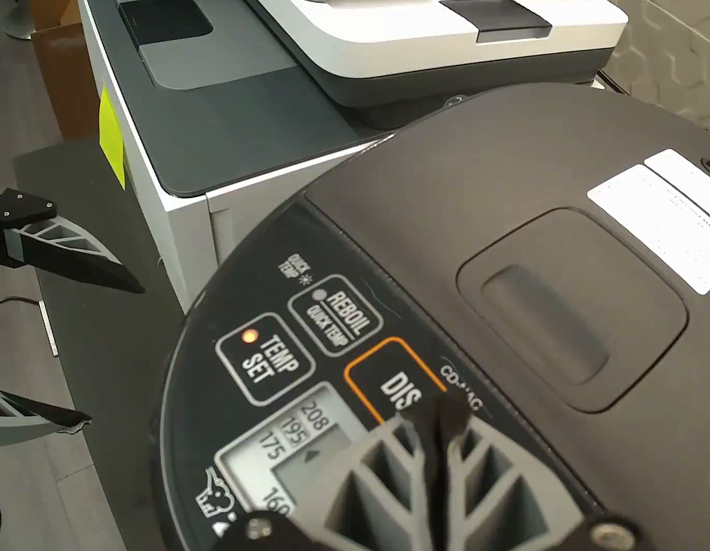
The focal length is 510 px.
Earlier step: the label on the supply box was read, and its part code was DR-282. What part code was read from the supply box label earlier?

The part code read from the label was DR-282.

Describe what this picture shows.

A gripper reaches over the control panel of a dark, round-topped hot water dispenser, with a white and dark grey printer behind it.

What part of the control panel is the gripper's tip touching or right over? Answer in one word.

Button

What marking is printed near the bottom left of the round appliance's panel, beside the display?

There is a small white outline drawing of an elephant beside the display.

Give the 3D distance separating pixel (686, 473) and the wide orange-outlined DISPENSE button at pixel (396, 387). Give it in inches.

approximately 3.1 inches

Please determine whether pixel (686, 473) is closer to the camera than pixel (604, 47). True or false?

true

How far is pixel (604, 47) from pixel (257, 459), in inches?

approximately 16.6 inches

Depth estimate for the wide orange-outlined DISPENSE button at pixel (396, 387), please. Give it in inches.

approximately 4.8 inches

